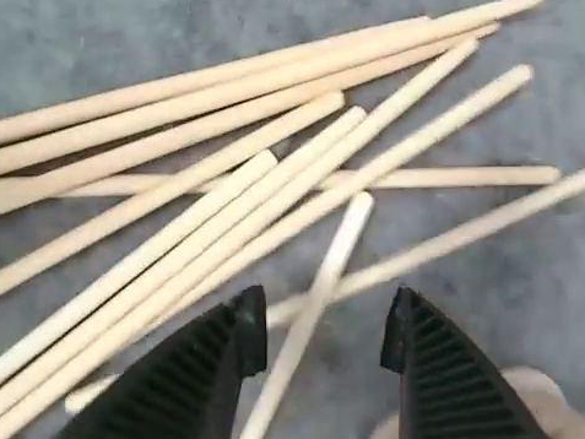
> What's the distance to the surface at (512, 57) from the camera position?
Looks like 16 centimetres.
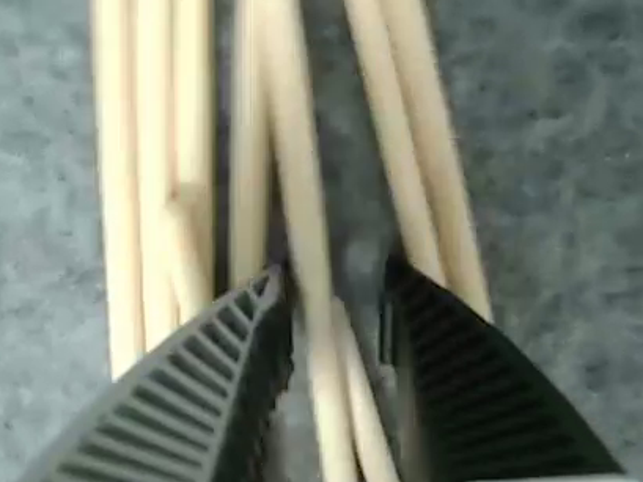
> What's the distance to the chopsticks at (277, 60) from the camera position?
Looks like 11 centimetres.
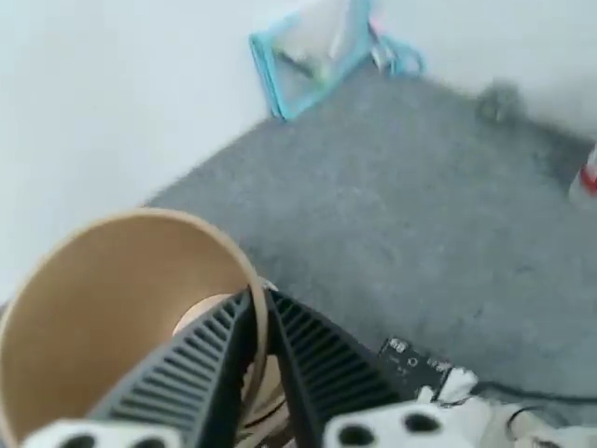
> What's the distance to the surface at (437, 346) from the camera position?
Looks like 38 centimetres.
